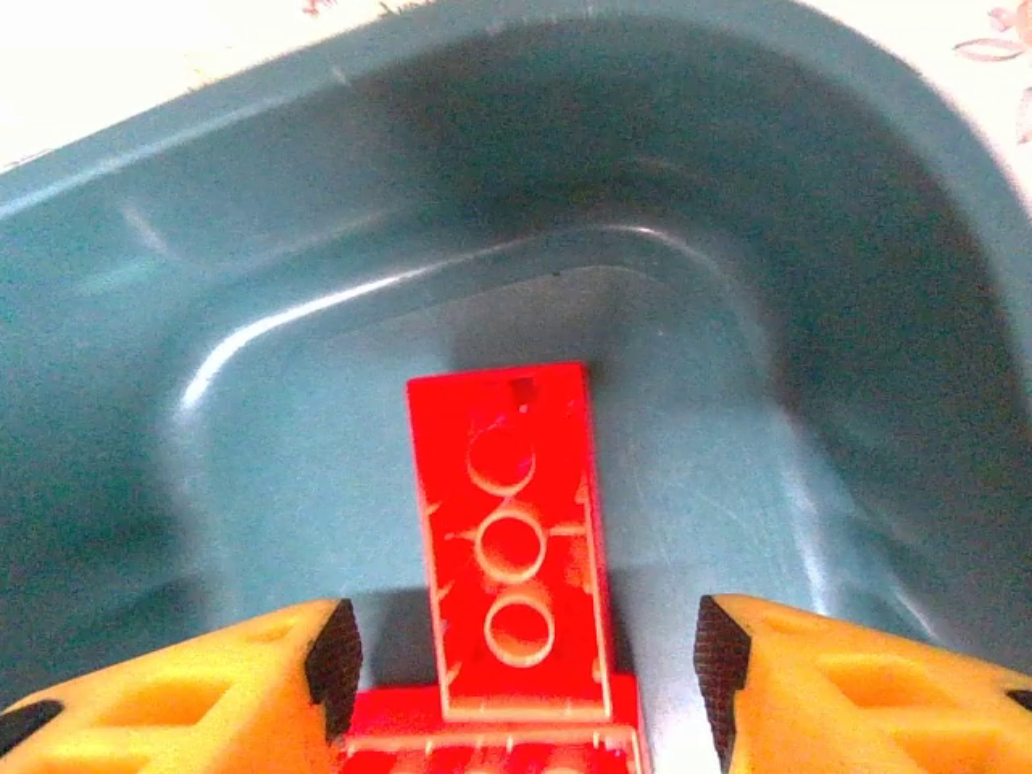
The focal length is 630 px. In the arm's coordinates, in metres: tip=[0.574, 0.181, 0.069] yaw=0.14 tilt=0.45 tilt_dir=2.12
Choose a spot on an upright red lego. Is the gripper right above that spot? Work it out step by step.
Upright red lego: at (513, 532)
Going straight down, the gripper lands at: (547, 582)
Error right in the image ~ -0.007 m
Error up in the image ~ 0.008 m
Image right, in the arm's axes = (cos(yaw), sin(yaw)) = (cos(0.14), sin(0.14)) = (0.990, 0.140)
Image up, in the arm's axes = (-sin(yaw), cos(yaw)) = (-0.140, 0.990)
Move = error right * image right + error up * image up = -0.007 * (0.990, 0.140) + 0.008 * (-0.140, 0.990) = (-0.008, 0.007) m
Goal = tip + move = (0.574, 0.181) + (-0.008, 0.007) = (0.566, 0.188) m
Length of the move = sqrt((-0.008)**2 + 0.007**2) = 0.011 m
Lined up (within 0.02 m)? 0.011 < 0.02, so yes
